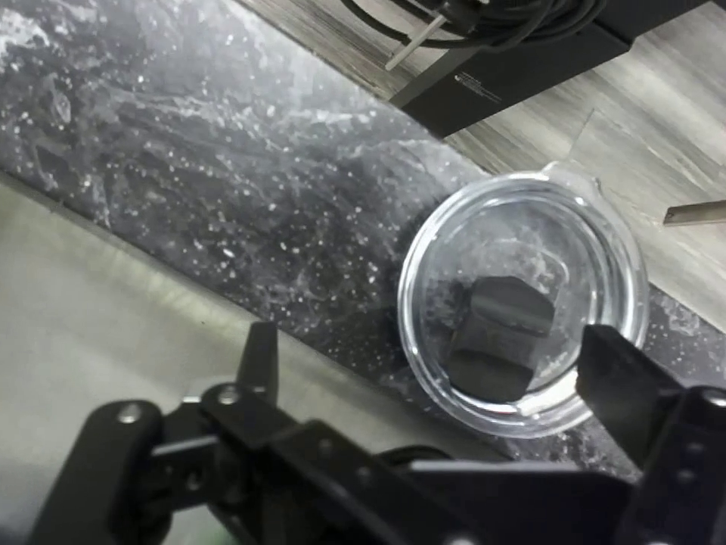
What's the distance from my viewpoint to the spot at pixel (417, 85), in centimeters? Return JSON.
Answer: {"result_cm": 72.2}
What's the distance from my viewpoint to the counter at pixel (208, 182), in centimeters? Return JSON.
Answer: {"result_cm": 17.4}
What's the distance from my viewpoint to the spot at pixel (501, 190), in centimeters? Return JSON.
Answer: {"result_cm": 18.6}
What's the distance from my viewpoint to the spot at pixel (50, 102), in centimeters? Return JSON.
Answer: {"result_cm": 16.1}
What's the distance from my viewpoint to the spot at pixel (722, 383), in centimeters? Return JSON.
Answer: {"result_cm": 23.1}
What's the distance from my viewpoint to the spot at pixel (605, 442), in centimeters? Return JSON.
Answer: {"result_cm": 21.7}
